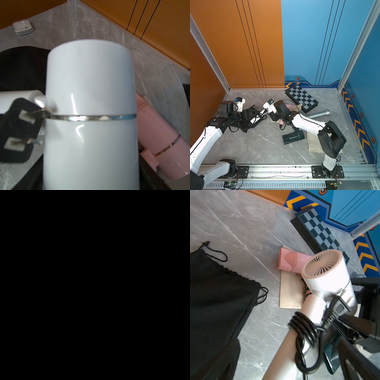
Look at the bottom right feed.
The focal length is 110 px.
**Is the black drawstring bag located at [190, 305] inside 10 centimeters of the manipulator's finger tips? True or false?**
false

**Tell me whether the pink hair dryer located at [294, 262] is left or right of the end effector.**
right

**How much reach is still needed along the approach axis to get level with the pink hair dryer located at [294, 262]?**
about 0.261 meters

